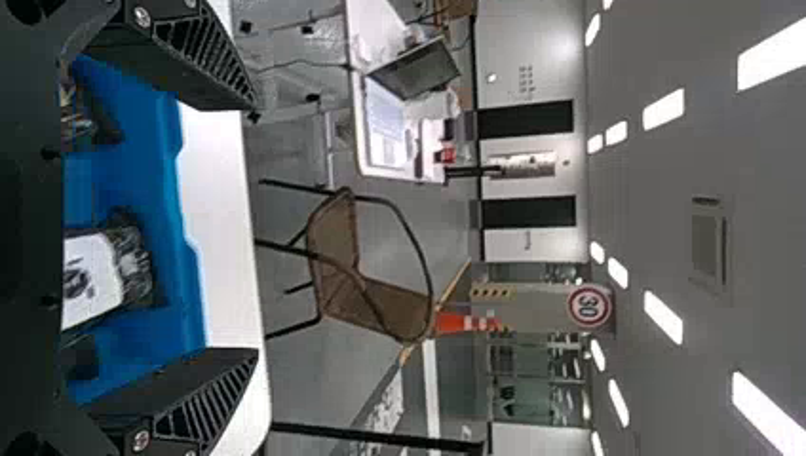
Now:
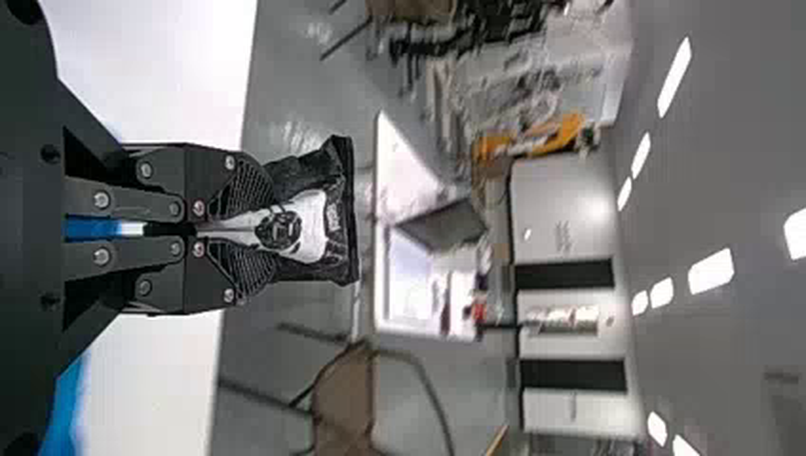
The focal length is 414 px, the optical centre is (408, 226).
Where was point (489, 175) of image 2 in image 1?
[452, 16]
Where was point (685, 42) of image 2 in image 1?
out of view
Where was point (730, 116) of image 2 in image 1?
out of view
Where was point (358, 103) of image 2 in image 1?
out of view
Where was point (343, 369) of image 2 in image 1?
[329, 213]
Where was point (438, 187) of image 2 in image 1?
[405, 31]
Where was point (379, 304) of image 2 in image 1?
[361, 151]
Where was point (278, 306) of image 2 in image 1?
[256, 163]
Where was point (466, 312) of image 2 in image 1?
[437, 156]
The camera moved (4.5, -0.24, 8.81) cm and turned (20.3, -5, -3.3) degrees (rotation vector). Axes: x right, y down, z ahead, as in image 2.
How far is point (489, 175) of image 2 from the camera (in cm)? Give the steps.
In image 1: (452, 16)
Lens distortion: small
With the camera's turn undone = (452, 16) rotated by (-20.3, 5, 3.3) degrees = (490, 180)
Shift in y = 180 - 175 = 5 px, too small to triangulate
Depth by eye ≈ 480.5 cm
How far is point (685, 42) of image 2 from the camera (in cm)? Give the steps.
In image 1: out of view, so can't triangulate
Depth by eye ≈ 426.2 cm
